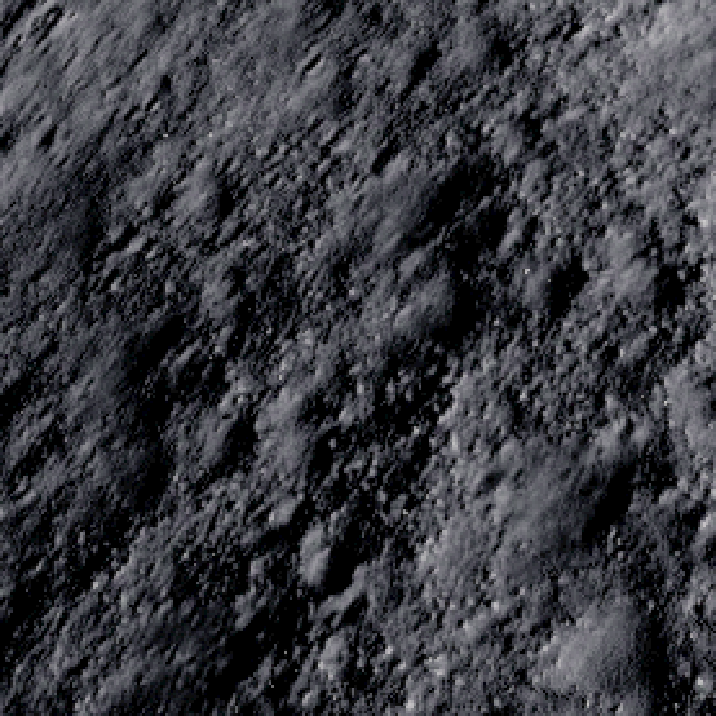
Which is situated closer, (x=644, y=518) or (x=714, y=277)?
(x=644, y=518)

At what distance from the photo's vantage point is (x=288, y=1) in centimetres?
1288

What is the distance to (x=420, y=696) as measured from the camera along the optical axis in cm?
776

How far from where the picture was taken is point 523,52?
1104 centimetres

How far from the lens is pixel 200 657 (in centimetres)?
857

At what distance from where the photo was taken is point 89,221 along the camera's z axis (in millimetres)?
12038

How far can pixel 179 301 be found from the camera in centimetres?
1085

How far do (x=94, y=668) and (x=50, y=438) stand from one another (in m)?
3.10

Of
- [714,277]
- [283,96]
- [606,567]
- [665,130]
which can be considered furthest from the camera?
[283,96]

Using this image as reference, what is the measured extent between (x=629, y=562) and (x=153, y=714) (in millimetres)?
5075

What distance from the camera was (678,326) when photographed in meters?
8.75

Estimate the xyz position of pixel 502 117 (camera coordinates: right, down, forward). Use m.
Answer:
(1.79, -3.00, 10.66)

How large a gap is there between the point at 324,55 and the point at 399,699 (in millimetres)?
8797

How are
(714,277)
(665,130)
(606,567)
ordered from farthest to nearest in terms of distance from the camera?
1. (665,130)
2. (714,277)
3. (606,567)

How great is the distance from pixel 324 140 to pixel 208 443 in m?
4.49

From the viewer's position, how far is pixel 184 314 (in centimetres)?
1073

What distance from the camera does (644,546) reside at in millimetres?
7825

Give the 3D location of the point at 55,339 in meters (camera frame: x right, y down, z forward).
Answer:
(-4.20, -0.23, 11.26)

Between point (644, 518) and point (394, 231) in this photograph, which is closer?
point (644, 518)

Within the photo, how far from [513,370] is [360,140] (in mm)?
4062

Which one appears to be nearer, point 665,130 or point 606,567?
point 606,567

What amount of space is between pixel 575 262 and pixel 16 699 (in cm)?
802

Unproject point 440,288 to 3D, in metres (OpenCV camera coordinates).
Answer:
(0.94, -0.80, 9.79)
